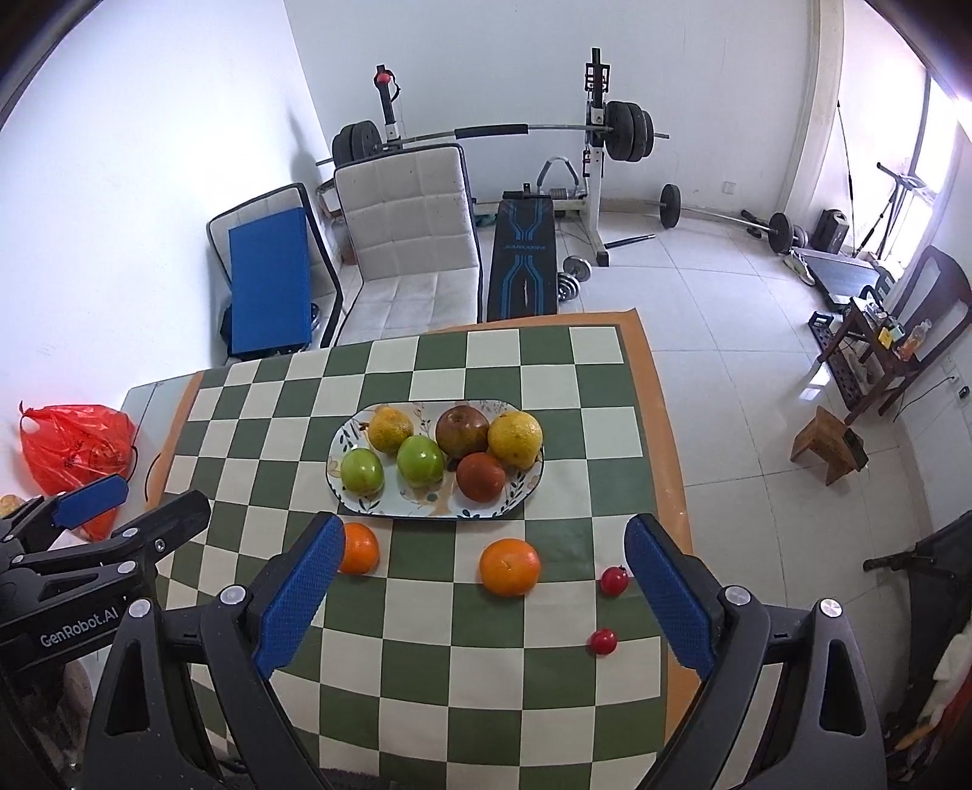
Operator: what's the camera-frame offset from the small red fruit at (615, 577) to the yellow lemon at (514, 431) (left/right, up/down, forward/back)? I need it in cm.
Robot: left: 10.7 centimeters, then up: 15.4 centimeters, then forward: 4.7 centimeters
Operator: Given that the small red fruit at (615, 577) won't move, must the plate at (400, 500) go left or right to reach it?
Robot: right
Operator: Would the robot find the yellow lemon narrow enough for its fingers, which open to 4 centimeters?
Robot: no
